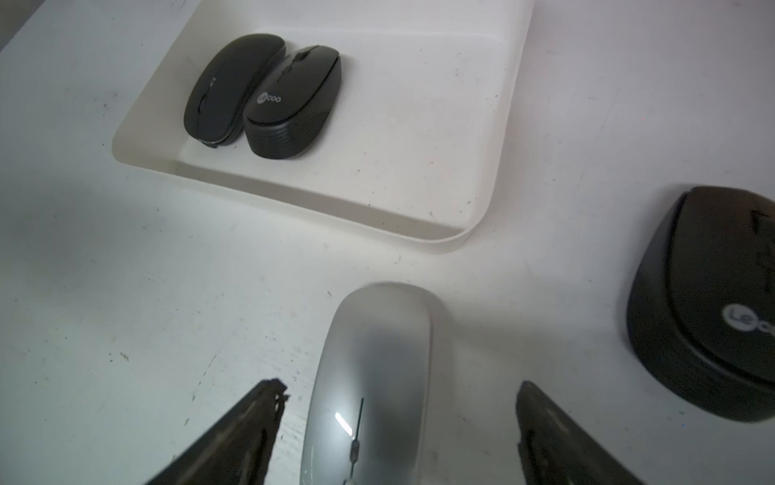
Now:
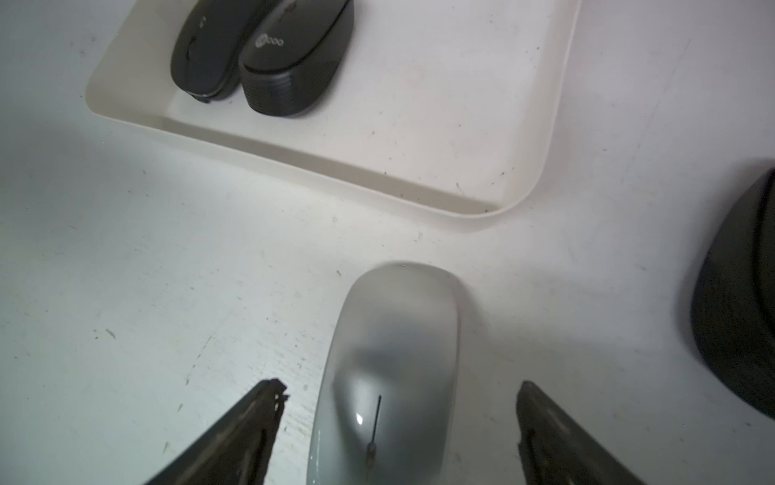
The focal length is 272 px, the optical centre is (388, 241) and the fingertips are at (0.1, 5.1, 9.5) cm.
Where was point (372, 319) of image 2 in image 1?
[358, 333]
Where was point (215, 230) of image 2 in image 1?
[221, 259]
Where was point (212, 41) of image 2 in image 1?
[219, 95]
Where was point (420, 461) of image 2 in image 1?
[397, 455]
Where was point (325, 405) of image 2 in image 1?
[316, 411]
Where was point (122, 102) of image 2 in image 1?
[142, 149]
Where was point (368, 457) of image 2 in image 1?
[352, 453]
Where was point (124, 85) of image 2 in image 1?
[143, 136]
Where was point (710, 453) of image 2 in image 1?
[650, 440]
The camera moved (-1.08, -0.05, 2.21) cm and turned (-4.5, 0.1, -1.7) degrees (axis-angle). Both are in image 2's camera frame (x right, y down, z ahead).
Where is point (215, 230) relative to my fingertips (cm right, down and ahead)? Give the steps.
Match in image 1: (221, 259)
Lens distortion: small
Without the rotation = (221, 259) rotated by (4.5, -0.1, 1.7) degrees = (220, 233)
Shift in x = 220 − 215 = 5 px, too small to triangulate
Depth ≈ 17.3 cm
Right of the camera = (x − centre x) × depth / focal length = (215 − 388) × 17.3 / 272 = -11.0 cm
Down from the camera = (y − centre y) × depth / focal length = (230 − 241) × 17.3 / 272 = -0.7 cm
From the fingertips = (right, down, depth) − fingertips = (-11.0, -0.7, 17.3) − (0.1, 5.1, 9.5) = (-11.1, -5.8, 7.8) cm
Would closing now pinch that exact spot? no
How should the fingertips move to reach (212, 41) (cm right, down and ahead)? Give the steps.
Match in image 1: (219, 95)
Lens distortion: small, but non-square pixels can throw off triangulation
Depth ≈ 18.8 cm
Right of the camera ≈ -12.3 cm
Down from the camera ≈ -12.9 cm
From the fingertips = (right, down, depth) − fingertips = (-12.3, -12.9, 18.8) − (0.1, 5.1, 9.5) = (-12.4, -18.0, 9.3) cm
Would closing now pinch that exact spot? no
